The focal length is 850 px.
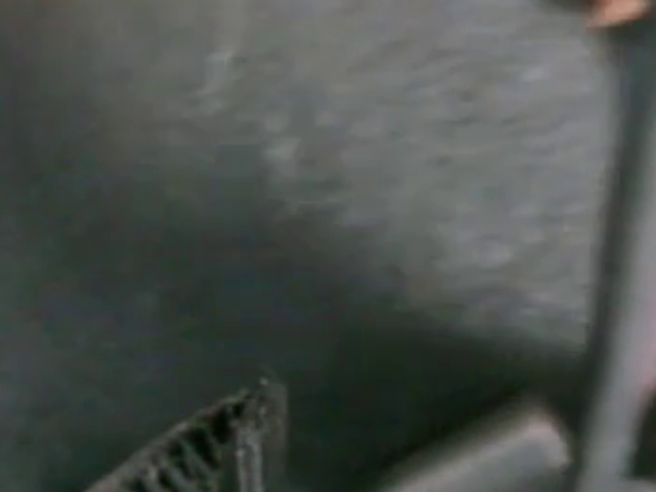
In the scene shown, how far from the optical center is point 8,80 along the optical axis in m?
0.120

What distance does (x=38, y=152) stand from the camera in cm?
12.1

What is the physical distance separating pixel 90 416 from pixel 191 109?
1.91 inches

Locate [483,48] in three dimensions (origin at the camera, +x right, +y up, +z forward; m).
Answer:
(0.019, 0.024, 0.104)

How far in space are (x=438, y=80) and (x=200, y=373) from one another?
52mm

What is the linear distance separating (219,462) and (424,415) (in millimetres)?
28

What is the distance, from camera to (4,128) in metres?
0.122

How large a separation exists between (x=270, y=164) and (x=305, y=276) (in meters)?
0.016

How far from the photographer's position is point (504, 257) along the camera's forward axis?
0.108 m

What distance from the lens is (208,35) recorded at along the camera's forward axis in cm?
11.2

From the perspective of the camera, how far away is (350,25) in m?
0.107

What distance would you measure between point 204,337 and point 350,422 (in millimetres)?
24

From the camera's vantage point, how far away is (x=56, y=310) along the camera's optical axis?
12.5 cm

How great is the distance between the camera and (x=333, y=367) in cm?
11.7

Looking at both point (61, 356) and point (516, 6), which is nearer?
point (516, 6)

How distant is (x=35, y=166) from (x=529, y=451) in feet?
0.256

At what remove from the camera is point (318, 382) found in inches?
4.63

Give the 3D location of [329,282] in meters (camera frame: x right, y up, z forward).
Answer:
(0.000, -0.005, 0.114)

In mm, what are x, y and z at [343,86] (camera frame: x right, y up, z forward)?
(2, 20, 109)

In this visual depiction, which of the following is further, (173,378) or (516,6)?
(173,378)
